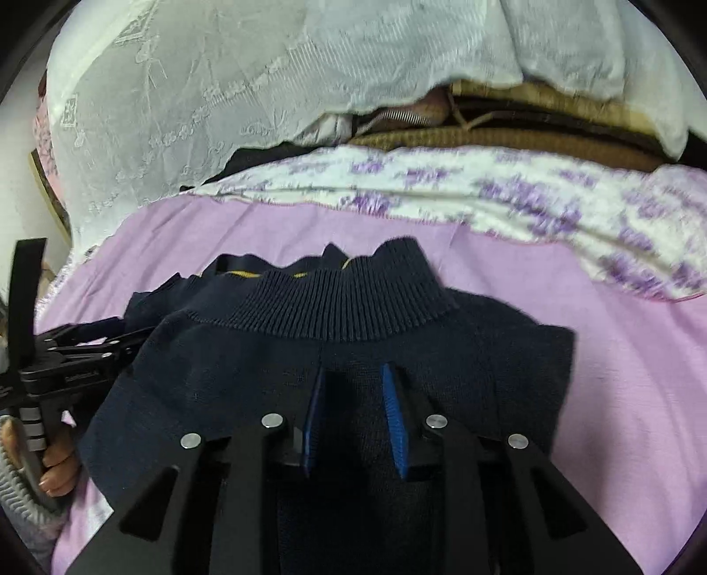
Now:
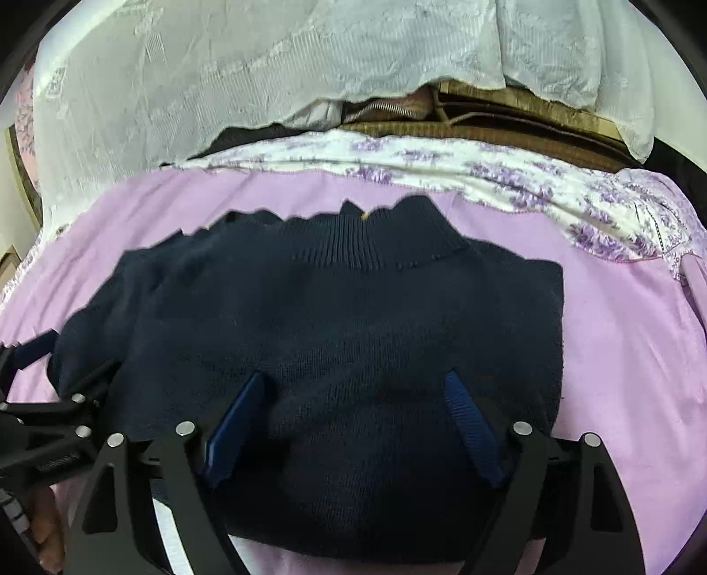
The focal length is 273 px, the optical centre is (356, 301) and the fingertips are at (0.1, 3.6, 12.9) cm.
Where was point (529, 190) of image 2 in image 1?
[551, 213]
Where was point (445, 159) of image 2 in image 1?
[450, 179]
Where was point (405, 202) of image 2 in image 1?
[388, 248]
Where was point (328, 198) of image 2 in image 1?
[319, 236]
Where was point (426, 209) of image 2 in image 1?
[411, 257]
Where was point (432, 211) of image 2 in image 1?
[418, 259]
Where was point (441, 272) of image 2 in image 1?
[425, 343]
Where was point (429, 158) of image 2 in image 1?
[432, 178]
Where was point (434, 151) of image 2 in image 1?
[441, 167]
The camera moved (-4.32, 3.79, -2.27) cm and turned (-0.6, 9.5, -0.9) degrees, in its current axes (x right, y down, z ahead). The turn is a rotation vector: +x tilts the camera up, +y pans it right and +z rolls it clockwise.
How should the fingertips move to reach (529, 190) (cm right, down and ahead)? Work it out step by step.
In image 1: (551, 213)
Lens distortion: too large to triangulate
Depth ≈ 20.4 cm
Right of the camera ≈ 16.4 cm
Down from the camera ≈ -10.5 cm
From the fingertips = (right, down, depth) - fingertips = (16.4, -10.5, 20.4) - (0.1, 3.6, 12.9) = (16.3, -14.1, 7.5) cm
Would closing now pinch that exact spot? no
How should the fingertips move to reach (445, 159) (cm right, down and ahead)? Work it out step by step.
In image 1: (450, 179)
Lens distortion: too large to triangulate
Depth ≈ 24.5 cm
Right of the camera ≈ 9.3 cm
Down from the camera ≈ -14.7 cm
From the fingertips = (right, down, depth) - fingertips = (9.3, -14.7, 24.5) - (0.1, 3.6, 12.9) = (9.2, -18.3, 11.6) cm
Would closing now pinch that exact spot? no
